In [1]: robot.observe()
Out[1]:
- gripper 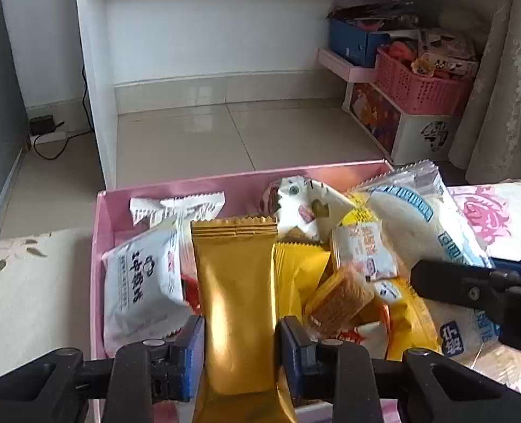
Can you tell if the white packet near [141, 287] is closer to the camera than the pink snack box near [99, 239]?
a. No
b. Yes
b
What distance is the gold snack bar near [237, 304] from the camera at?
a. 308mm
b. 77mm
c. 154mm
c
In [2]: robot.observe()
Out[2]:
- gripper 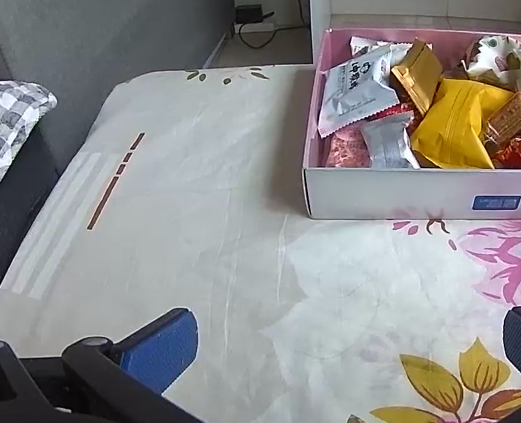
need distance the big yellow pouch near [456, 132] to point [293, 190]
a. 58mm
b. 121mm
b
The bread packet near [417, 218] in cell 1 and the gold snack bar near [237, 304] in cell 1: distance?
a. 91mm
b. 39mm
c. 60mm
a
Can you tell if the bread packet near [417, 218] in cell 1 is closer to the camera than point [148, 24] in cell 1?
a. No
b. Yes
b
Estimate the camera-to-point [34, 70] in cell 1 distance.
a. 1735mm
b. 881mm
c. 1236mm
b
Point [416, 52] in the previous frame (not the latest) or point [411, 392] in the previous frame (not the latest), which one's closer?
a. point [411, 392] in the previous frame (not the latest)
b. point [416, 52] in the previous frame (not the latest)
a
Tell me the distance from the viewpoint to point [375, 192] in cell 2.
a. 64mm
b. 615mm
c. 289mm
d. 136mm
c
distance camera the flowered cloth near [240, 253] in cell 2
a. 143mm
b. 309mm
b
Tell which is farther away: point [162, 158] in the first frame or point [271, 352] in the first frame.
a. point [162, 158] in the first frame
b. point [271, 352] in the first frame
a
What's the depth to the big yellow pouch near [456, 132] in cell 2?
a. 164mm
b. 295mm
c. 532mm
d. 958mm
b
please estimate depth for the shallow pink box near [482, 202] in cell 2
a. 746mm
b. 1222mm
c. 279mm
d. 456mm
c
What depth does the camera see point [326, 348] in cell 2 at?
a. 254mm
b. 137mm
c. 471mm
a
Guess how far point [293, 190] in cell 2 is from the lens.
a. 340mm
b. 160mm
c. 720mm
a
